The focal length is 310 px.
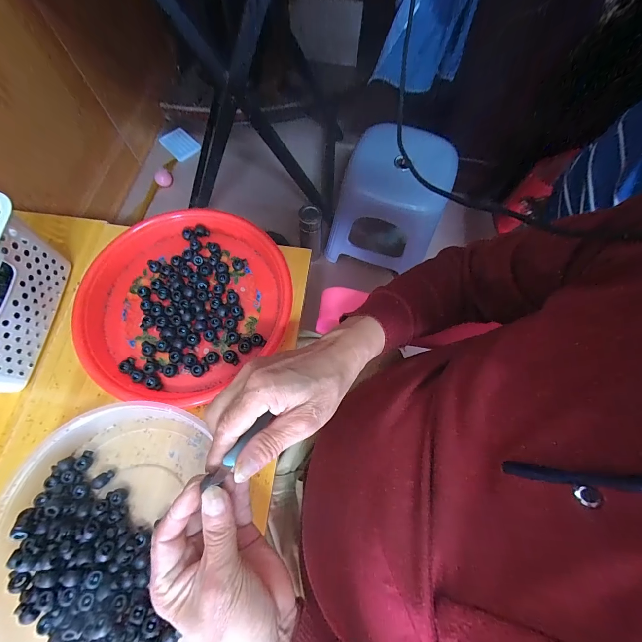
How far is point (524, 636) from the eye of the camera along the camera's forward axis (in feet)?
0.529

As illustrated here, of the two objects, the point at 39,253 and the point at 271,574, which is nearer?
the point at 271,574

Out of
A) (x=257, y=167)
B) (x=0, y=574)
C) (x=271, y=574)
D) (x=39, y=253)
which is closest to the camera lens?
(x=271, y=574)

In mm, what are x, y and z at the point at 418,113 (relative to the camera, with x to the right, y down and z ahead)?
(237, -503, 744)

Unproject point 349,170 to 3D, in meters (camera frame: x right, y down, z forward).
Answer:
(0.079, -0.418, 0.854)

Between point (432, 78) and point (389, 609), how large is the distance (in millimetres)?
819

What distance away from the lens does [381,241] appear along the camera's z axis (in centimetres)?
85.6

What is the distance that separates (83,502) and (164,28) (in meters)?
1.066

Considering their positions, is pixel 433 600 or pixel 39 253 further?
pixel 39 253

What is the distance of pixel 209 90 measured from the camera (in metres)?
0.970

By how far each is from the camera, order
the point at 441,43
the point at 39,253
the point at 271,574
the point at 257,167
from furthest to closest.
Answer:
the point at 257,167 → the point at 441,43 → the point at 39,253 → the point at 271,574

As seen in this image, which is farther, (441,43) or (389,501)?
(441,43)

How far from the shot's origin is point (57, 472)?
12.44 inches

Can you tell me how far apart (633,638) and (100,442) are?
43.0 centimetres

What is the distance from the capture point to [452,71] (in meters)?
0.638

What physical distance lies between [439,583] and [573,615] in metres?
0.077

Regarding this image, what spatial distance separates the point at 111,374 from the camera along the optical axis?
1.132 ft

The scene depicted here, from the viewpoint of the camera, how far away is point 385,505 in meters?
0.245

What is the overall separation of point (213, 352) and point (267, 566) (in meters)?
0.215

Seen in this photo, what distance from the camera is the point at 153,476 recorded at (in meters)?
0.332

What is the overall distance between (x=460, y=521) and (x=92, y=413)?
1.143ft

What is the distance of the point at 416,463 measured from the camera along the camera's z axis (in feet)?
0.808

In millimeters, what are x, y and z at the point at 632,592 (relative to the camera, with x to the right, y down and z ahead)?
(140, 122, 138)
